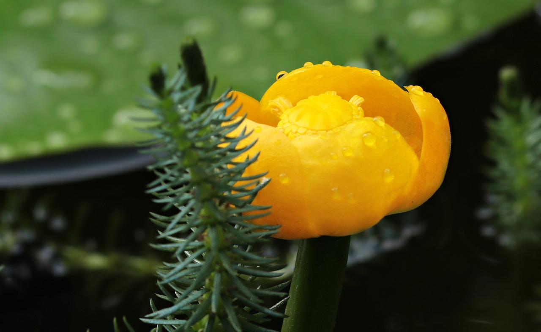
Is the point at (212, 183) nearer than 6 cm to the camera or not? no
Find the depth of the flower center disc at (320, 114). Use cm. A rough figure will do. 14 cm
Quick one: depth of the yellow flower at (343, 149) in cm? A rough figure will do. 13 cm
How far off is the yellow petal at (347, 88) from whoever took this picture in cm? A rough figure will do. 15 cm
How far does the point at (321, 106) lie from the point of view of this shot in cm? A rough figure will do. 14 cm
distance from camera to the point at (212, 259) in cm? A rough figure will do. 12 cm
